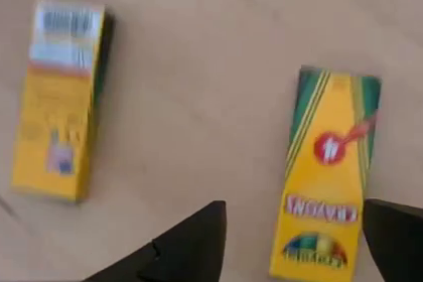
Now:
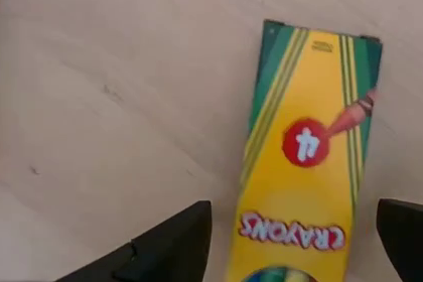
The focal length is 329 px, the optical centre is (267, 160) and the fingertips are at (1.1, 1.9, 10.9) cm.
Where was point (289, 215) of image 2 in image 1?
[319, 197]
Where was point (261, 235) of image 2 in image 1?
[299, 211]
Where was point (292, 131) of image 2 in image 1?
[319, 141]
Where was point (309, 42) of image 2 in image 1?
[335, 81]
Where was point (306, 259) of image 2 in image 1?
[331, 228]
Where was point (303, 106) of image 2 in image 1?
[327, 124]
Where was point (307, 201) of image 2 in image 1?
[331, 188]
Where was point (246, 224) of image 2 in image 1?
[289, 202]
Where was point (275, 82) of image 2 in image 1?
[308, 108]
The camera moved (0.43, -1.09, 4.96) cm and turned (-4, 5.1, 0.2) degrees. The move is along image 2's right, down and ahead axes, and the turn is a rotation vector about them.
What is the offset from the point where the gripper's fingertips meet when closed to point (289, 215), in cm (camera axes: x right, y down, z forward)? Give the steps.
Same point in image 1: (319, 197)
Lens distortion: small
With the camera's turn undone = (319, 197) rotated by (4, -5.1, -0.2) degrees = (289, 173)
Parallax in y = 173 - 215 = -42 px
Pixels from centre = 173 - 160 = 13 px
Depth = (focal length * move down - pixels from centre * move ahead) / parallax = (329 * (-1.09) - 13 * 4.96) / (-42) = (-358.61 - 64.48) / (-42) = -423.09 / (-42) = 10.1 cm
Right of the camera = (x - centre x) * depth / focal length = (289 - 267) * 10.1 / 329 = 0.7 cm
Down from the camera = (y - centre y) * depth / focal length = (215 - 160) * 10.1 / 329 = 1.7 cm
Offset = (right, down, depth) - fingertips = (0.7, 1.7, 10.1) - (1.1, 1.9, 10.9) = (-0.4, -0.2, -0.8) cm
Between the fingers? yes
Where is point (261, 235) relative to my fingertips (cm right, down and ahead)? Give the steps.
Same point in image 1: (299, 211)
Lens distortion: small
With the camera's turn undone = (299, 211) rotated by (4, -5.1, -0.2) degrees = (270, 187)
Parallax in y = 187 - 235 = -48 px
Pixels from centre = 187 - 160 = 27 px
Depth = (focal length * move down - pixels from centre * move ahead) / parallax = (329 * (-1.09) - 27 * 4.96) / (-48) = (-358.61 - 133.92) / (-48) = -492.53 / (-48) = 10.3 cm
Right of the camera = (x - centre x) * depth / focal length = (261 - 267) * 10.3 / 329 = -0.2 cm
Down from the camera = (y - centre y) * depth / focal length = (235 - 160) * 10.3 / 329 = 2.3 cm
Offset = (right, down, depth) - fingertips = (-0.2, 2.3, 10.3) - (1.1, 1.9, 10.9) = (-1.3, 0.4, -0.6) cm
Between the fingers? yes
